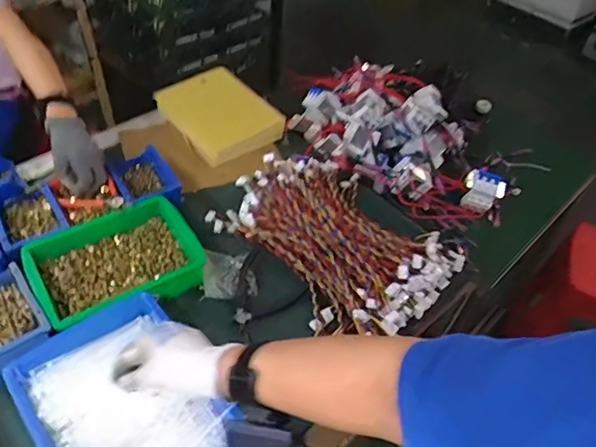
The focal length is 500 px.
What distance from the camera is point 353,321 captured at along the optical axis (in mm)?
795

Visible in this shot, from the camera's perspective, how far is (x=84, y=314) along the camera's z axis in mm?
747

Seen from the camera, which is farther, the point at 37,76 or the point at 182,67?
the point at 182,67

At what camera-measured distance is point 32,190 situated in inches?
36.43

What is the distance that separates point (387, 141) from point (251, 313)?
55.8 centimetres

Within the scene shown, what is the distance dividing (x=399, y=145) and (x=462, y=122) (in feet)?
0.529

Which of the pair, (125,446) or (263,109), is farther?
(263,109)

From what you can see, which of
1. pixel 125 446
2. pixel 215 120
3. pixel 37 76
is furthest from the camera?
pixel 215 120

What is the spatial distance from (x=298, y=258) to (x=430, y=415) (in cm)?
59.5

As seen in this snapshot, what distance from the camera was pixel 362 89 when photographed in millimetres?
1209

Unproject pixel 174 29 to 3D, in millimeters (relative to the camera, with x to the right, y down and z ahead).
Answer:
(-517, -812, 2096)

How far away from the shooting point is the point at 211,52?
226.1cm

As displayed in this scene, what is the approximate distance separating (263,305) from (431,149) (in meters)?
0.541

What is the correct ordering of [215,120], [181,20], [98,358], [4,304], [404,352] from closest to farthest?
[404,352]
[98,358]
[4,304]
[215,120]
[181,20]

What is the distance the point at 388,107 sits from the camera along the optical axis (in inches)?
45.39

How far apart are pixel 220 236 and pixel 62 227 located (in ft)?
0.881

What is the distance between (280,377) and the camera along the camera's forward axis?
0.421 meters

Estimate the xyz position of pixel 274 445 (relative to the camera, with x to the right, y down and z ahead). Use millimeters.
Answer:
(-22, 203, 457)

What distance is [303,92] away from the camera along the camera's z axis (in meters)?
1.373

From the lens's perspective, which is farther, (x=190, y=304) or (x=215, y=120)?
(x=215, y=120)

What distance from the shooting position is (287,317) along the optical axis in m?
0.813

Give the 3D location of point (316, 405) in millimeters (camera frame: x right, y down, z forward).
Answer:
(15, 147, 403)

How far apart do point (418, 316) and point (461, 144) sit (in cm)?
55.3
